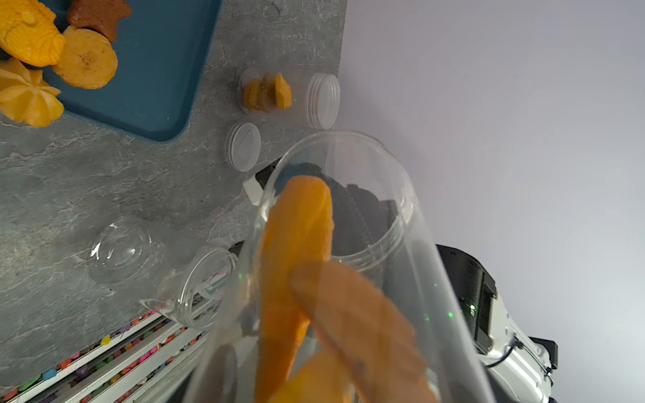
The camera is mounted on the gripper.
1. Give me the range from the camera to the brown star at (95, 0). Measure in centimetres.
23.0 cm
2. For this photo, is the fish at (14, 19) or the spot at pixel (140, 330) closer to the camera?
The fish at (14, 19)
3. Order the spot at pixel (88, 129) and the spot at pixel (433, 4) by distance to the camera: which is closest?
The spot at pixel (88, 129)
4. Which lies at the greater depth: the spot at pixel (57, 239) or the spot at pixel (445, 175)?
The spot at pixel (445, 175)
5. need distance the spot at pixel (57, 239) to the brown star at (95, 0)
Measure in centimetres.
17.4 cm
6. The fish at (14, 19) from the spot at pixel (561, 118), distance, in centimetres?
78.1 cm
7. Not the pixel distance, the real one: how far is the spot at pixel (140, 330) from the spot at pixel (88, 129), in centimetres?
22.3 cm
